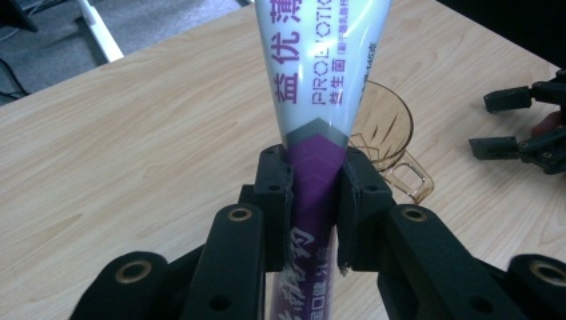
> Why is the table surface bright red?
It isn't red; the table has a light wood-look surface.
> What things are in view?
A white and purple tube, a clear amber-tinted cup, black gripper fingers, a wood-look table and a grey floor.
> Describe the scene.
A black gripper holds a white and purple tube with Chinese lettering above a light wood-look table. Behind it is a clear, amber-tinted cup with a handle. Another pair of black gripper fingers reaches in from the right, and a grey floor shows at the upper left.
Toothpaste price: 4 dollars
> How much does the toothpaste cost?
4 dollars
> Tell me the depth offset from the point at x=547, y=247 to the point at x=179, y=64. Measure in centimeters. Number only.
12.4
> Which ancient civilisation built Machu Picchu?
The Inca
